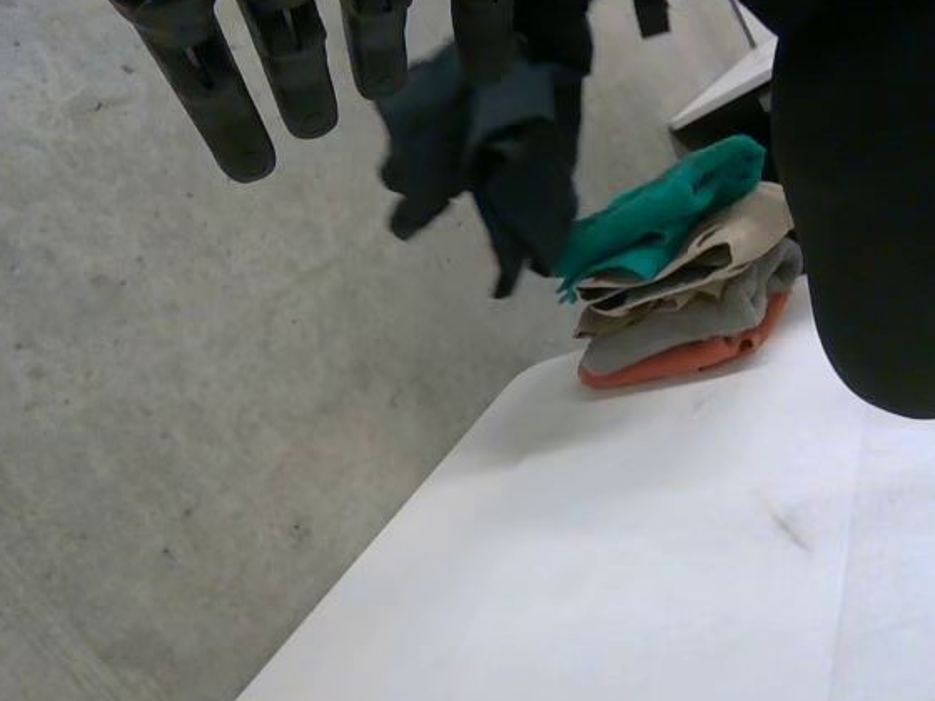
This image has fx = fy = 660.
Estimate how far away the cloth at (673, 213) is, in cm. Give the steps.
Actual span ≈ 23.1 cm
Edge pixels: (563, 281), (763, 158)
Span in pixels = √((763 - 563)² + (281 - 158)²) = 235 px
Distance = focal length × actual span / span in pixels = 660 × 23.1 / 235 = 64.9 cm
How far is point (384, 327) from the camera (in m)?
0.88
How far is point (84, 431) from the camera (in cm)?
59.4
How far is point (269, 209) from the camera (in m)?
0.80
